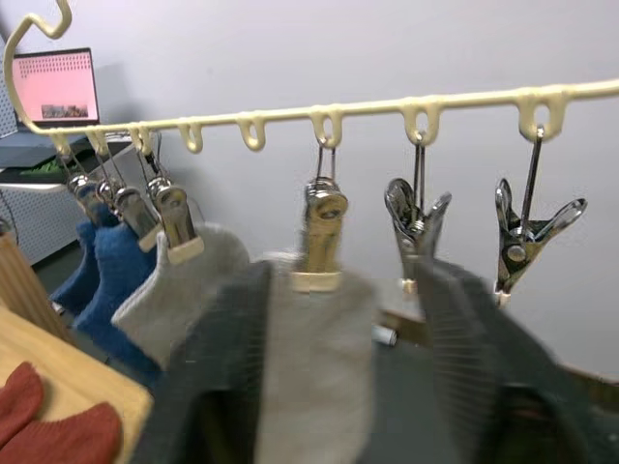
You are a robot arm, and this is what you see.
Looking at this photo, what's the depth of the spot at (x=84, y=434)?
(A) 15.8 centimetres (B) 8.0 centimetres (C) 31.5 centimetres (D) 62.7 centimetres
C
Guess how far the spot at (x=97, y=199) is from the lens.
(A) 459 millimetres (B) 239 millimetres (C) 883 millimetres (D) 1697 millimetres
B
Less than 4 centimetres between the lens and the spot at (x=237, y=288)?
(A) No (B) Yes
A
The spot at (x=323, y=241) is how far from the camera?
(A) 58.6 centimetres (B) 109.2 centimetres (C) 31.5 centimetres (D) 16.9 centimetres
D
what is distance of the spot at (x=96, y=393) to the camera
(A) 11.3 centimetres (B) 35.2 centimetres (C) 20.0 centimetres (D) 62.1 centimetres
B
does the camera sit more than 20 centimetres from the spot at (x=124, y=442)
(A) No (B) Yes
B
